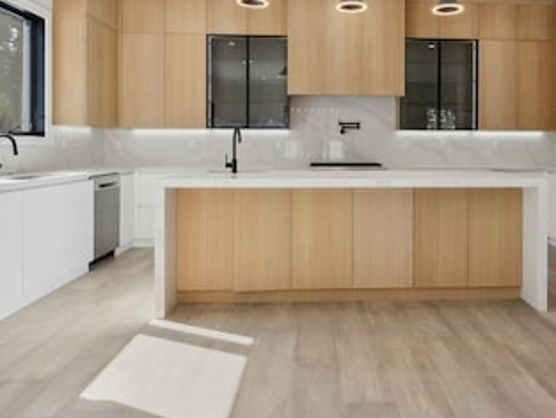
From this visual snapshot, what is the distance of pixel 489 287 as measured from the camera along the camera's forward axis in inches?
146

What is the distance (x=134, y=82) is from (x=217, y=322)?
3.77 meters

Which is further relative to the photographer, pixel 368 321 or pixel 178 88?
pixel 178 88

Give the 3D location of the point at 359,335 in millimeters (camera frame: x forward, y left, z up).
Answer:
(3165, -527, -766)

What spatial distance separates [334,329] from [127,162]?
418cm

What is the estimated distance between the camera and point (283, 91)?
19.8 feet

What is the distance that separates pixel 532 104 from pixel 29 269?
5.58 m

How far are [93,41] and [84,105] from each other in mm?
739

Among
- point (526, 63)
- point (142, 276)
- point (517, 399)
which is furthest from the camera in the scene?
point (526, 63)

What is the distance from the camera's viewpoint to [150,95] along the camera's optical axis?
620 centimetres

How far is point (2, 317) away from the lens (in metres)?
3.69

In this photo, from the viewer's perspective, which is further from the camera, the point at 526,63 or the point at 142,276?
the point at 526,63

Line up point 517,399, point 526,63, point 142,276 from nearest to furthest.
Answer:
point 517,399 → point 142,276 → point 526,63

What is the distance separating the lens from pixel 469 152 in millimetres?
6113

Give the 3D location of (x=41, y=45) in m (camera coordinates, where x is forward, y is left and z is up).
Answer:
(5.22, 2.34, 1.68)

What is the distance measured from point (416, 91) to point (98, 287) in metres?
4.08

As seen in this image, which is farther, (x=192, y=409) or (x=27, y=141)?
(x=27, y=141)

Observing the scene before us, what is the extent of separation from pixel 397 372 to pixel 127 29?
17.1ft

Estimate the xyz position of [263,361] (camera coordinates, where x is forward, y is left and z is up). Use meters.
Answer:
(2.85, 0.05, -0.80)

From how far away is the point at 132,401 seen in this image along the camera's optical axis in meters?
2.52

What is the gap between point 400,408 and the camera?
2.29 m

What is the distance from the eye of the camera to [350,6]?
3.87 meters

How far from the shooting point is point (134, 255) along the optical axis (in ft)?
18.9
